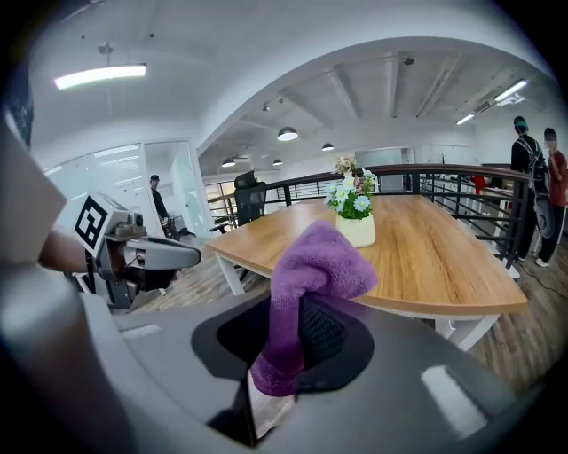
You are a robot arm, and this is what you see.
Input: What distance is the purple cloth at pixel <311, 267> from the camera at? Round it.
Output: Relative to the camera, the purple cloth at pixel <311, 267> sits at a depth of 4 in.
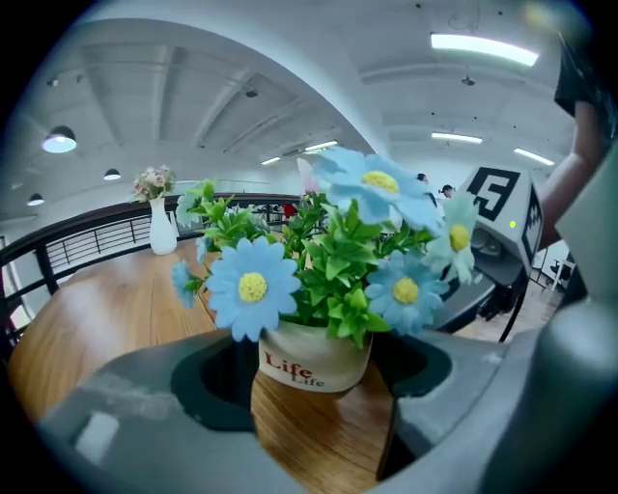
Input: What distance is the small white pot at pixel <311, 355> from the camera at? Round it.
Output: Relative to the camera, the small white pot at pixel <311, 355> sits at a depth of 3 in.
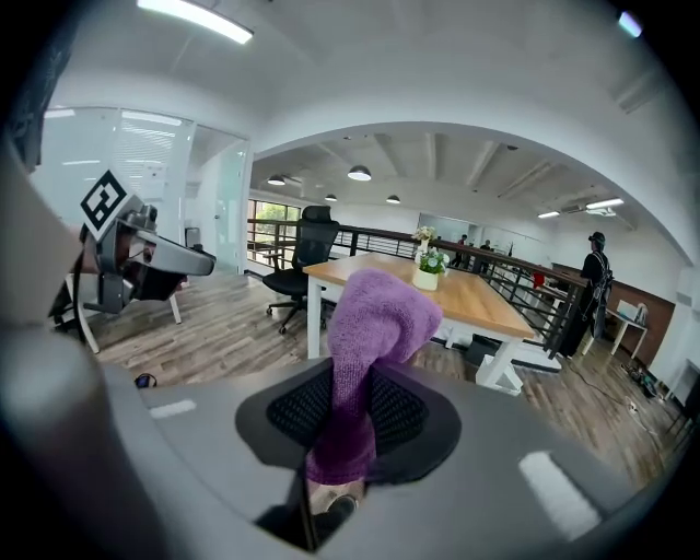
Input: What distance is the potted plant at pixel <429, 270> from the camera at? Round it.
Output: Relative to the camera, the potted plant at pixel <429, 270> sits at a depth of 27 in.
